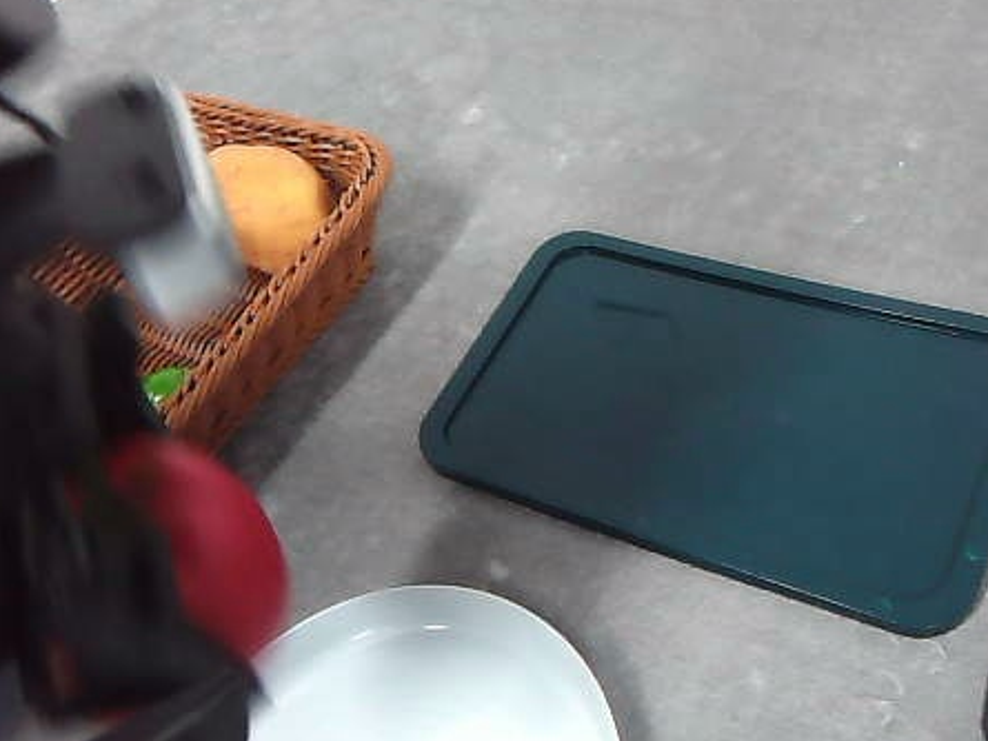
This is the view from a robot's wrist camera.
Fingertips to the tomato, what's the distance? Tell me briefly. Something like 186 mm.
